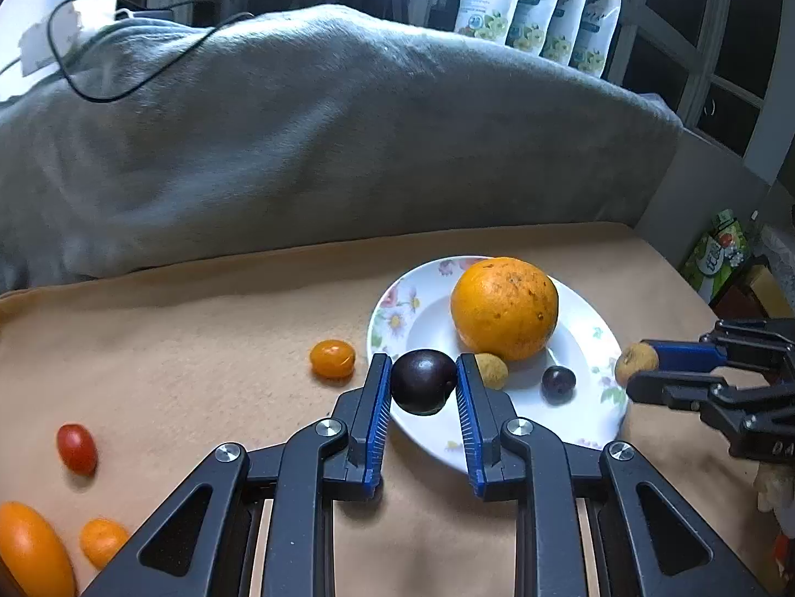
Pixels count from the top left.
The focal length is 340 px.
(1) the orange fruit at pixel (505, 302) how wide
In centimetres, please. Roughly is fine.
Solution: 7
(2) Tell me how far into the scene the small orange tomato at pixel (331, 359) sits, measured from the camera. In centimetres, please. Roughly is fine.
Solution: 19
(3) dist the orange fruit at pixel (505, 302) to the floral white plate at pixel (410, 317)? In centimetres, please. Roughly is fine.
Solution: 6
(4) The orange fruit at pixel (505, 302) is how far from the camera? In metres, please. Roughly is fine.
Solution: 0.20
